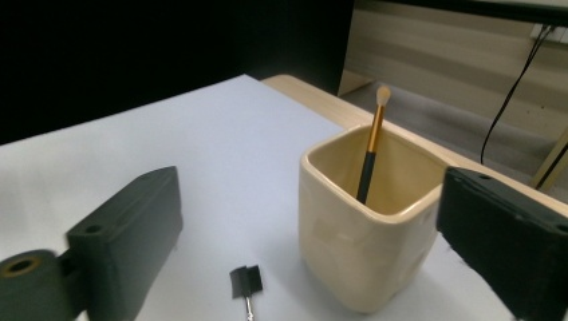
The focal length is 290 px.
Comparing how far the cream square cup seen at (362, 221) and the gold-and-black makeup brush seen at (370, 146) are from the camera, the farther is the gold-and-black makeup brush.
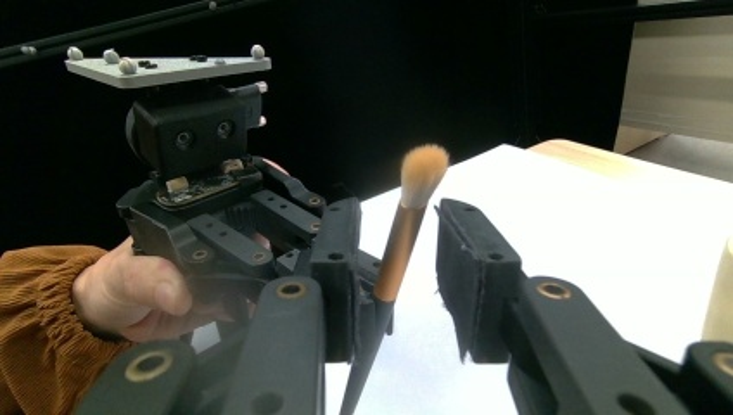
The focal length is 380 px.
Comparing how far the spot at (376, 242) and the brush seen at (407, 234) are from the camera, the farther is the spot at (376, 242).
